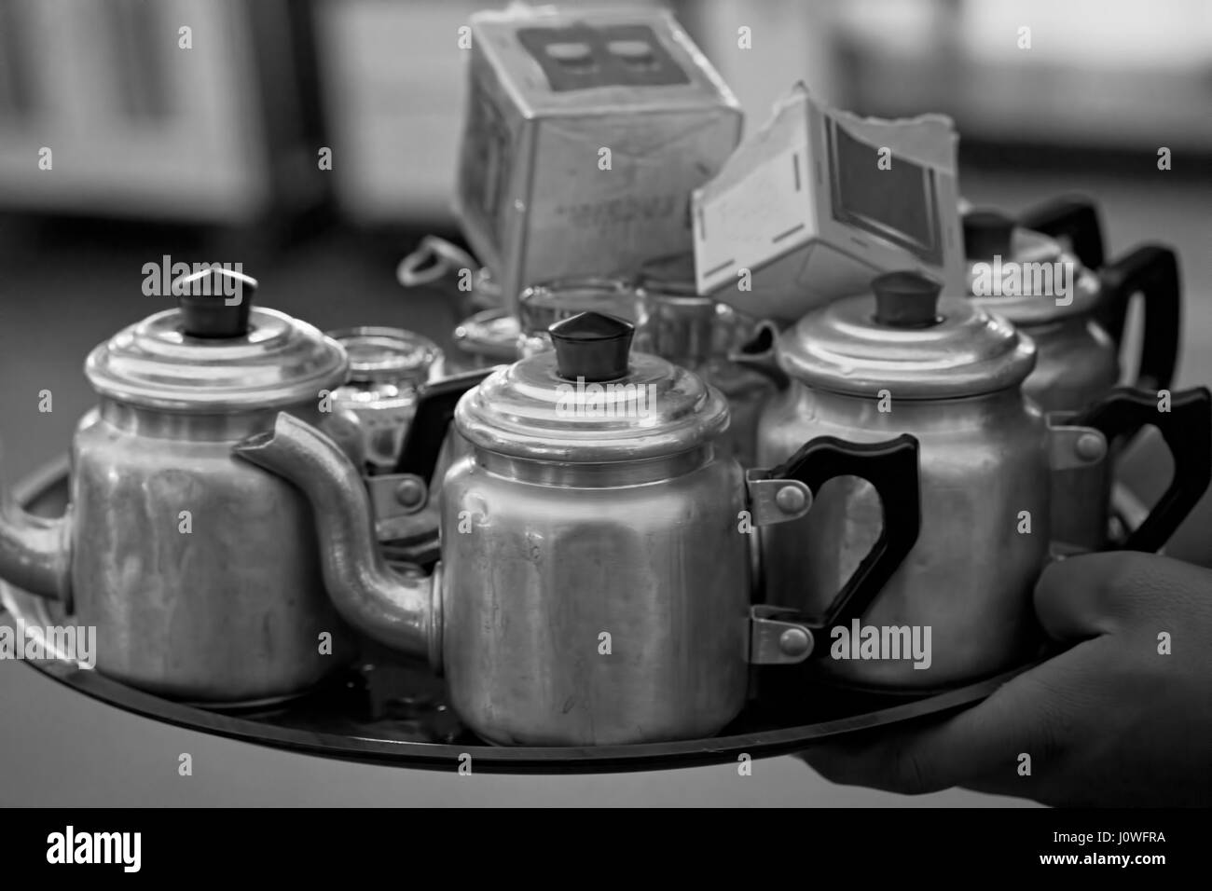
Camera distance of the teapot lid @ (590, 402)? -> The depth is 70.9 cm.
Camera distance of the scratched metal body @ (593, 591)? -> The depth is 70.5 cm.
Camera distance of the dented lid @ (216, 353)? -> The depth is 74.8 cm.
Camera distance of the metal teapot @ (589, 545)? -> The depth is 70.1 cm.
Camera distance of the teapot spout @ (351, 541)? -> The depth is 74.8 cm.
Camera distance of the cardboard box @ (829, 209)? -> The depth is 79.0 cm.
